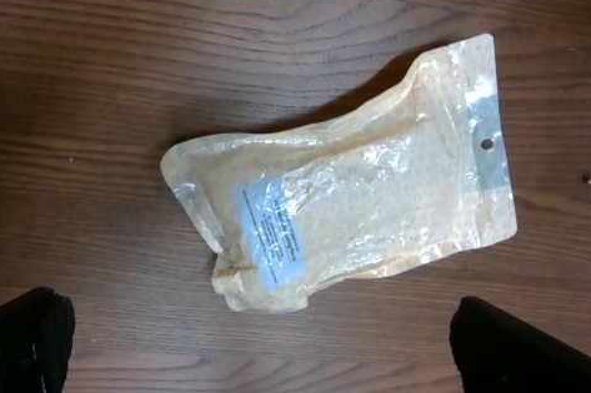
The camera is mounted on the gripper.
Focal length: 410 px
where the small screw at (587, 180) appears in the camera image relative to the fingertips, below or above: above
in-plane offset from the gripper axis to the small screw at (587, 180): 26.8 cm to the right; 7.9 cm down
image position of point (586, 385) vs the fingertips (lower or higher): lower
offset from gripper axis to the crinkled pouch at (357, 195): 6.7 cm to the right; 6.2 cm down
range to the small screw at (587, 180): 32.5 cm
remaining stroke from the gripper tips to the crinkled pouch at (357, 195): 16.3 cm
